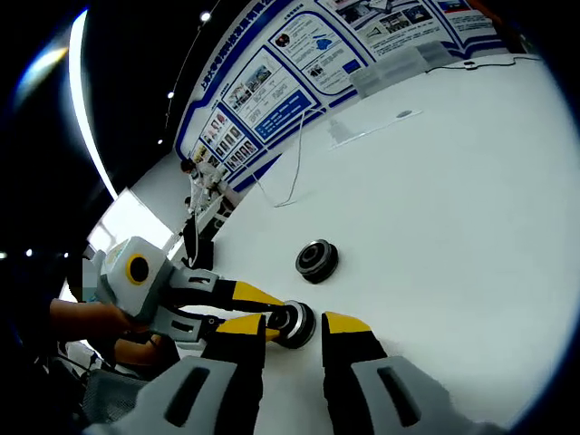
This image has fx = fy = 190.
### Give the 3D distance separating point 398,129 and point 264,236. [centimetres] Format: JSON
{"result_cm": 33.5}

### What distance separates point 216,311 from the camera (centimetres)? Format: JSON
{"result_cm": 27.5}

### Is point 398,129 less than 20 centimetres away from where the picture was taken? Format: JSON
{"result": false}

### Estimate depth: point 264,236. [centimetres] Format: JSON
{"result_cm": 35.6}

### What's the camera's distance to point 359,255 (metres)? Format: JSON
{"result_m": 0.169}

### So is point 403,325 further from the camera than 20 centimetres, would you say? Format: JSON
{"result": false}

